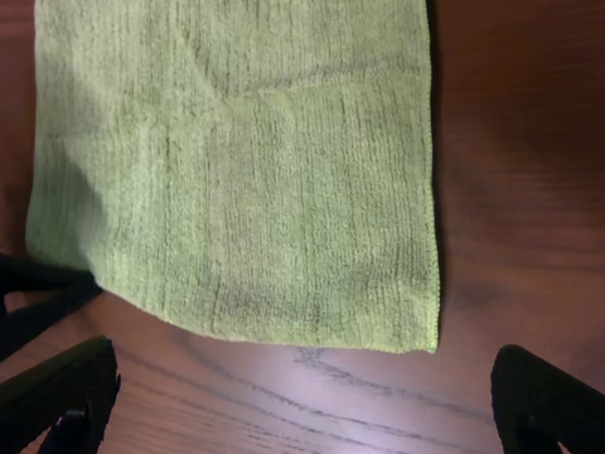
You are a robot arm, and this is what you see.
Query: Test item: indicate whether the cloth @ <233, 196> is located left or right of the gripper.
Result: Left for the cloth @ <233, 196>.
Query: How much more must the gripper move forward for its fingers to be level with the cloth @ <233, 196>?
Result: Estimated 0.172 m.
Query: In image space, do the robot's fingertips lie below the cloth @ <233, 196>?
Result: Yes.
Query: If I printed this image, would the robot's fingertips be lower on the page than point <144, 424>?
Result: No.
